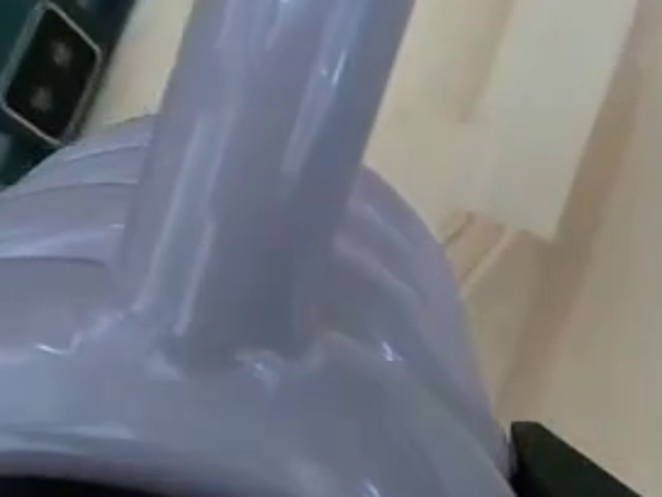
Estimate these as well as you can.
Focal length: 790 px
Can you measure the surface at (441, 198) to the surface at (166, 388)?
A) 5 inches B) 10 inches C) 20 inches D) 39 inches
B)
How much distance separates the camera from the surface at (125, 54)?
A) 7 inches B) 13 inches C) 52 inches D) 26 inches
B)
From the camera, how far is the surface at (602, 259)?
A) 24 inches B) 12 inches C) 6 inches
B)
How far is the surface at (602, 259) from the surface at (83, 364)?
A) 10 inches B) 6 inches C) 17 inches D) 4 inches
A)
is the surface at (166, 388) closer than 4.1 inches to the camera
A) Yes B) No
A)
